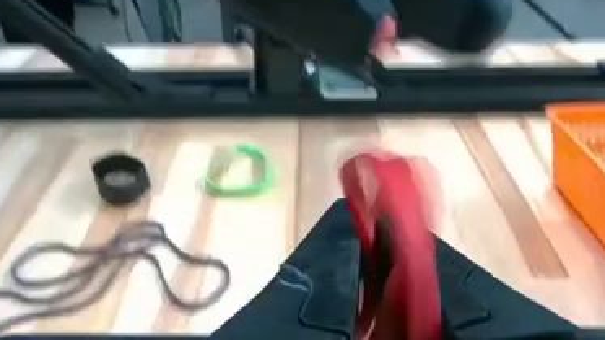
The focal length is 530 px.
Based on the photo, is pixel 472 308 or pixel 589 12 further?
pixel 589 12

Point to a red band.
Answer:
(397, 252)

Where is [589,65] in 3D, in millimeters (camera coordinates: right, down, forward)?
(297, -108, 530)

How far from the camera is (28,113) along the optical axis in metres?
0.487

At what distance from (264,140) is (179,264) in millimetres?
154

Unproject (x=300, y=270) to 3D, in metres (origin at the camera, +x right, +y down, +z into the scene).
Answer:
(0.000, 0.014, 0.074)

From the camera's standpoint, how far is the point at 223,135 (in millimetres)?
464

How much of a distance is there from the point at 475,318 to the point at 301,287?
0.022 meters

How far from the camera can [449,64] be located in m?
0.559

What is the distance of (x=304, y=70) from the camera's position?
0.485m

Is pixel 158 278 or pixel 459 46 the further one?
pixel 158 278

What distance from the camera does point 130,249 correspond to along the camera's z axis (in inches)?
13.58

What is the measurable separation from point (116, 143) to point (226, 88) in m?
0.114

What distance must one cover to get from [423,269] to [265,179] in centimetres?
33.2

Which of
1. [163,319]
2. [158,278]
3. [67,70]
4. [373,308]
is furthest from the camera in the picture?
[67,70]

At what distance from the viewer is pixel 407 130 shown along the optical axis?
0.463 meters

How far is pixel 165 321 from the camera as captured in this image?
29.7 cm

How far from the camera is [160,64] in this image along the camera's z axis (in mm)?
586
